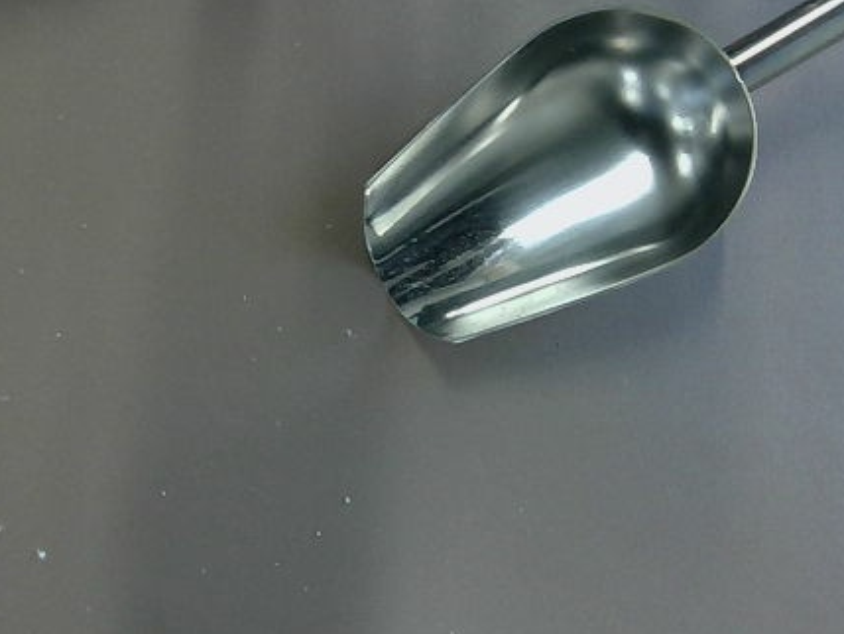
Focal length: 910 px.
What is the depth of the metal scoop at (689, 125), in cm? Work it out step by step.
Actual size ~ 7.9 cm
Endpoints: (631, 9), (731, 210)
Size in pixels = sqrt((731 - 631)**2 + (210 - 9)**2) = 225 px
Depth = focal length * actual size / size in pixels = 910 * 7.9 / 225 = 32.0 cm
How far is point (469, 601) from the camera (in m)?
0.334
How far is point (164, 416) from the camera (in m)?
0.350
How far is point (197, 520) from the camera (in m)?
0.343
